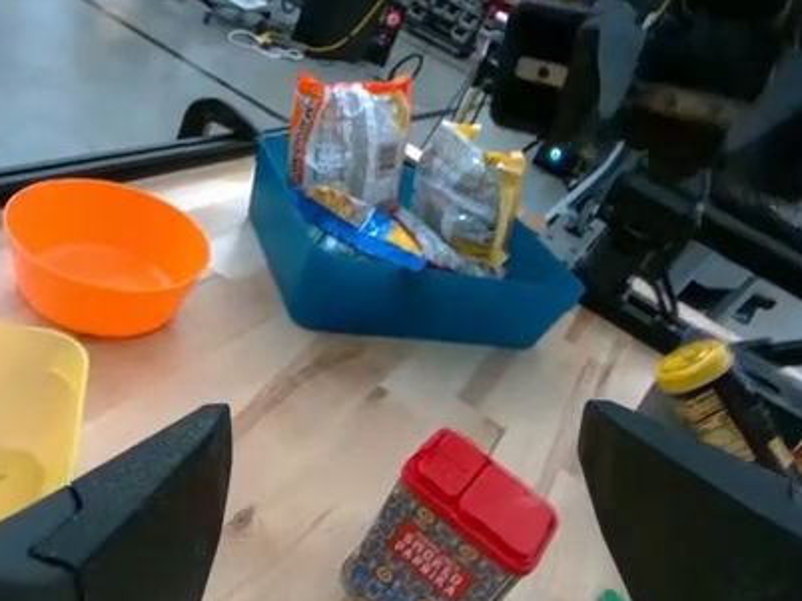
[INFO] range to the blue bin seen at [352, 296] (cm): 45.2
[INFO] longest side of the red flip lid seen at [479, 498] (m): 0.064
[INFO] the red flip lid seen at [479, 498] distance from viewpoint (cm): 26.9
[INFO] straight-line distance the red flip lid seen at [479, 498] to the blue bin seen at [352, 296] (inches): 8.3
